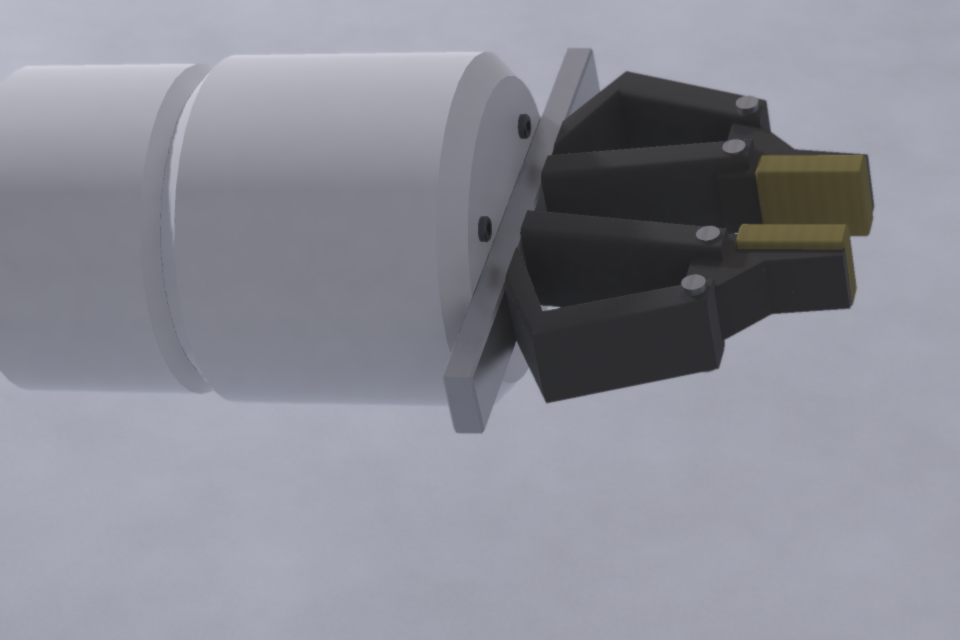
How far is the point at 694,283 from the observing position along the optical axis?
59.7cm

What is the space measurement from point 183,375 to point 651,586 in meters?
0.209

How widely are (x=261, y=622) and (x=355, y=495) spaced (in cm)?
5.7

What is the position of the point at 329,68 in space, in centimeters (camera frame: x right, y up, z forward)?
(-2.9, 4.9, 63.1)

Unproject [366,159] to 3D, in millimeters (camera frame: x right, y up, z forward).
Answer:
(-21, 30, 611)

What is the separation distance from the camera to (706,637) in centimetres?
80.0

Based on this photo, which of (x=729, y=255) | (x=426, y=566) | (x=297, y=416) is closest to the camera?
(x=729, y=255)

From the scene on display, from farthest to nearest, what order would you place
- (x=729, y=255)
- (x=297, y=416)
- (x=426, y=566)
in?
(x=297, y=416), (x=426, y=566), (x=729, y=255)

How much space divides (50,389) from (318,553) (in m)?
0.177

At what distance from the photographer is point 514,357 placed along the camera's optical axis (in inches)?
25.18

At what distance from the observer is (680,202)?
2.082 feet

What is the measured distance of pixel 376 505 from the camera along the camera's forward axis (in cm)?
84.2

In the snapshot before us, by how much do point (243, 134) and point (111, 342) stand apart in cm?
5.1

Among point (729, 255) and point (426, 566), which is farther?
point (426, 566)

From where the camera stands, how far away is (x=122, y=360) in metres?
0.640

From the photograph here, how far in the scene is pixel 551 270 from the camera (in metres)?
0.624

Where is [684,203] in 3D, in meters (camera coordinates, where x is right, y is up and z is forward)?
(0.040, 0.023, 0.635)

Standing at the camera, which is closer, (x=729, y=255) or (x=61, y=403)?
(x=729, y=255)

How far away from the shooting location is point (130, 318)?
631 millimetres

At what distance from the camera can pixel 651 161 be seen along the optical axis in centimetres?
63.1

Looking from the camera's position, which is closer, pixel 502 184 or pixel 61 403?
pixel 502 184

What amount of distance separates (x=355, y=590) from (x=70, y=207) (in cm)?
21.0

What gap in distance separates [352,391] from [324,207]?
0.134 feet
